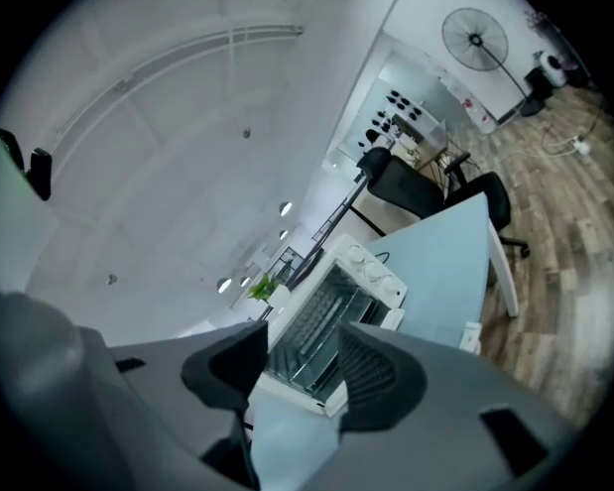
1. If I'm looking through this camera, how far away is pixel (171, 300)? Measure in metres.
2.84 metres
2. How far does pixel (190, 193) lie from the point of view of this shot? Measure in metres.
2.36 metres
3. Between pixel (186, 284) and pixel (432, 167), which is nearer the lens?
pixel (432, 167)
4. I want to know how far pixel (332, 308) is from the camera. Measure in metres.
0.57 metres
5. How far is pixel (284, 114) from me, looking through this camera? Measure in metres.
2.78 metres
